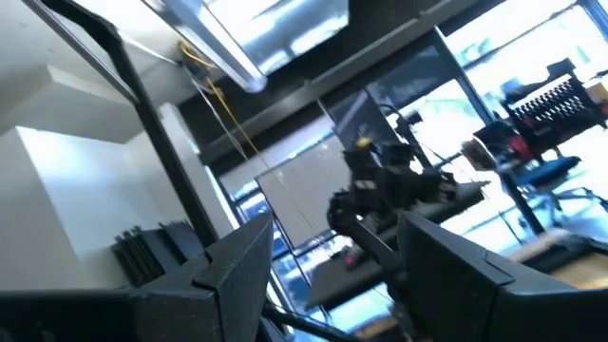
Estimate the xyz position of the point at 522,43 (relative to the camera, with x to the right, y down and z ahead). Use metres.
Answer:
(2.331, -1.409, 3.330)

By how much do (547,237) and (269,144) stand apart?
317.0 cm

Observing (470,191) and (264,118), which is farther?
(264,118)

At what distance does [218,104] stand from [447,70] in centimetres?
271.5

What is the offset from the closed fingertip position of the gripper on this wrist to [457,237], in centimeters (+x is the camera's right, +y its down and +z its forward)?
(2.9, -0.1, -2.7)

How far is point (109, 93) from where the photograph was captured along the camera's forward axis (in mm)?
3106

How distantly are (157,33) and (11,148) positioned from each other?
64.49 inches

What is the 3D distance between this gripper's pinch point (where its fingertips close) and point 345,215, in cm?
73.1

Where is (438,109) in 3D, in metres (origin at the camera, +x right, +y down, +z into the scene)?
(1.447, -0.700, 3.451)

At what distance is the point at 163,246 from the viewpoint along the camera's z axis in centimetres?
290.1

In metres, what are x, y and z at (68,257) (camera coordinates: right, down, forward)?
(-1.958, 0.698, 2.471)

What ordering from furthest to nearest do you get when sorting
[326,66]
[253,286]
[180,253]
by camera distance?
[326,66] > [180,253] > [253,286]

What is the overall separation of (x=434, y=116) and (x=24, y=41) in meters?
3.79

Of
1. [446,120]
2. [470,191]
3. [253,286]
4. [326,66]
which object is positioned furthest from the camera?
[326,66]

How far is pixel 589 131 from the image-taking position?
2061 mm

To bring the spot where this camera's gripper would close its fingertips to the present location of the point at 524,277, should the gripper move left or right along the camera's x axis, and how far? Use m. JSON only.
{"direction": "right", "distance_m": 0.033}

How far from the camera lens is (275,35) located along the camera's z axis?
312.8 centimetres

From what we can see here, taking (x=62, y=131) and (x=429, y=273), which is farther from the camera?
(x=62, y=131)

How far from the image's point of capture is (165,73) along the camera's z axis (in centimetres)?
324.5

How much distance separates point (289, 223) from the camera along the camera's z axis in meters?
3.45

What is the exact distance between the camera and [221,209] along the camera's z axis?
3469 mm

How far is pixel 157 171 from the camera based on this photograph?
3.60m

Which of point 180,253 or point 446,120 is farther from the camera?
point 446,120

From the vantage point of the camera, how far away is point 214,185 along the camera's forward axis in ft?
11.55

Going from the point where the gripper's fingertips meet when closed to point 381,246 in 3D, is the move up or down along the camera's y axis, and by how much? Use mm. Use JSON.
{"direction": "down", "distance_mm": 162}

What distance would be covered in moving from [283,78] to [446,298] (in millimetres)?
3824

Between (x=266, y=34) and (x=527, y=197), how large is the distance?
9.840ft
